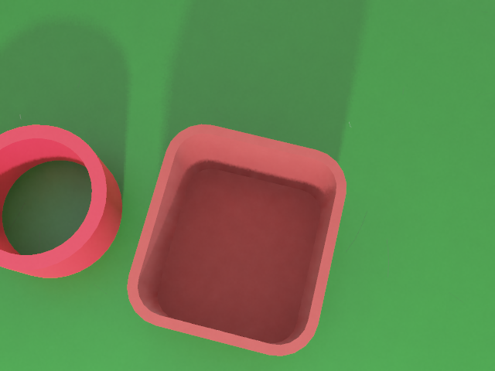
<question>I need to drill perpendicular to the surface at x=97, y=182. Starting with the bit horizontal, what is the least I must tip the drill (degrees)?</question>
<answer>90</answer>
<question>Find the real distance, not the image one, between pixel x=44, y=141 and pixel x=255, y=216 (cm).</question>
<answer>15.0</answer>
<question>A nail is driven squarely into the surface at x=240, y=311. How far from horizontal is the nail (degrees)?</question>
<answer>90</answer>
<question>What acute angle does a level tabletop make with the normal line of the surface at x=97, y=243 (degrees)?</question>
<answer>0</answer>
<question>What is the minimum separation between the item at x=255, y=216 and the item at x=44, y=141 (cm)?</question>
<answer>3.4</answer>
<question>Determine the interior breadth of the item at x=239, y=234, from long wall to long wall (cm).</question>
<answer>9.6</answer>
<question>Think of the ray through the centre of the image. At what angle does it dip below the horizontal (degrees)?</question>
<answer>75</answer>
